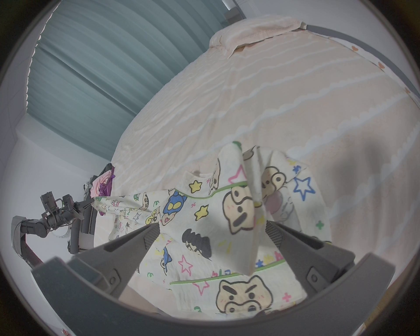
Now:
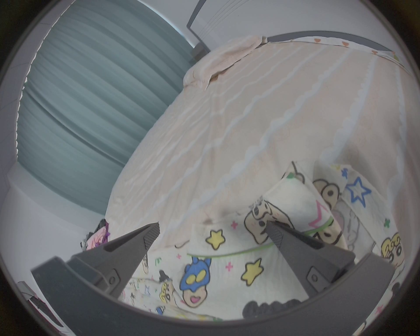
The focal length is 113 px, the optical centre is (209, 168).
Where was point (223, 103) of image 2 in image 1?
[238, 79]
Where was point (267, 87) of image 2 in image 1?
[280, 76]
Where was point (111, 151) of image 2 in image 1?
[124, 100]
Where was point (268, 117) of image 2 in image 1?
[265, 105]
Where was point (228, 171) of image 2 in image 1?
[220, 140]
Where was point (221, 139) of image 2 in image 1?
[224, 112]
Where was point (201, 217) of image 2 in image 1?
[192, 168]
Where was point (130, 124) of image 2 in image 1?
[147, 76]
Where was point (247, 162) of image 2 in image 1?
[235, 137]
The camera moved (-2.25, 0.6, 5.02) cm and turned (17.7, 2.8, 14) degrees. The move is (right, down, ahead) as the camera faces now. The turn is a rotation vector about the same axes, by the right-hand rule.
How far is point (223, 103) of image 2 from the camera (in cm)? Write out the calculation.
Same point in image 1: (238, 79)
Lens distortion: too large to triangulate
Estimated depth ~ 25.6 cm
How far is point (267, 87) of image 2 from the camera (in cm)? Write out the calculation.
Same point in image 1: (280, 76)
Lens distortion: too large to triangulate
Estimated depth ~ 18.7 cm
